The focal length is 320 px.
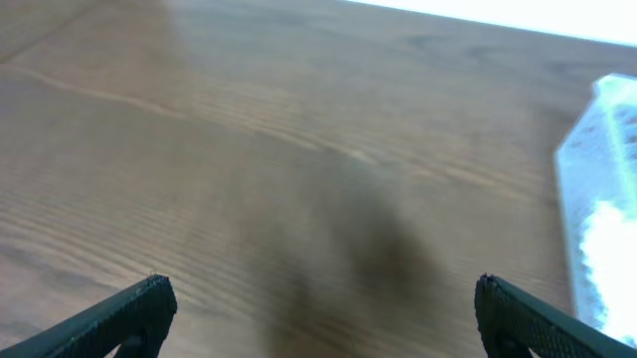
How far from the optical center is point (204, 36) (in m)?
0.479

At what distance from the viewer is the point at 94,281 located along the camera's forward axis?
259mm

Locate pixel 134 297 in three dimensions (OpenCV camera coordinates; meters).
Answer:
(-0.045, 0.029, 0.078)

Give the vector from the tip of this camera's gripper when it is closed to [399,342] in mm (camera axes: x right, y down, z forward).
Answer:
(59, 86, 140)

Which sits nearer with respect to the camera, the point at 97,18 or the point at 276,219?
the point at 276,219

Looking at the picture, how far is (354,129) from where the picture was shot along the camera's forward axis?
0.366 metres

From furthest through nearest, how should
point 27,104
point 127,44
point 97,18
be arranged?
point 97,18, point 127,44, point 27,104

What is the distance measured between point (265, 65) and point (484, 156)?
29.7 cm

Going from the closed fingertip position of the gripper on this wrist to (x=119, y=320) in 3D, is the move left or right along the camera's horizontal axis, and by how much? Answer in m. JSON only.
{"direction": "left", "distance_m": 0.044}

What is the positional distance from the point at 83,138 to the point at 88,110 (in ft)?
0.157

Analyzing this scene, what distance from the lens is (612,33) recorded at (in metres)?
0.474

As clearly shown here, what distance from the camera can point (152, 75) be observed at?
1.381 ft

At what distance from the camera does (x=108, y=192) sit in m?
0.310

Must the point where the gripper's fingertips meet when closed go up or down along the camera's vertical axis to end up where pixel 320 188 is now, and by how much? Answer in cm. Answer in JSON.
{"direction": "up", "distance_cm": 2.5}

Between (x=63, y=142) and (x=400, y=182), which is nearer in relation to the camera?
(x=400, y=182)

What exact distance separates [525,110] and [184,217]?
1.323 ft

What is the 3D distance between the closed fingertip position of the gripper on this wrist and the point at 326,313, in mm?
167

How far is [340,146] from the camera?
1.148 ft

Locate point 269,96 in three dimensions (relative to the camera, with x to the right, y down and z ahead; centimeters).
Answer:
(-6.3, -10.2, 39.7)

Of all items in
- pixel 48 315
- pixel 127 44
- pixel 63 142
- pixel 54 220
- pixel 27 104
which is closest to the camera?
pixel 48 315

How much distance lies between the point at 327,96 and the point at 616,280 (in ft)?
1.030

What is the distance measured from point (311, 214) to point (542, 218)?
21.8 cm

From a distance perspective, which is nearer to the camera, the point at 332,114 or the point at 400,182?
the point at 400,182

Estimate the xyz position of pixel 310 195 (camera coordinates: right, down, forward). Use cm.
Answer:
(-1.0, 1.5, 31.2)

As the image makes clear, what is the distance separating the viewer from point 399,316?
0.246 metres

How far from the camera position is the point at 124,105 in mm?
384

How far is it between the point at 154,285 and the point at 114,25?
560 millimetres
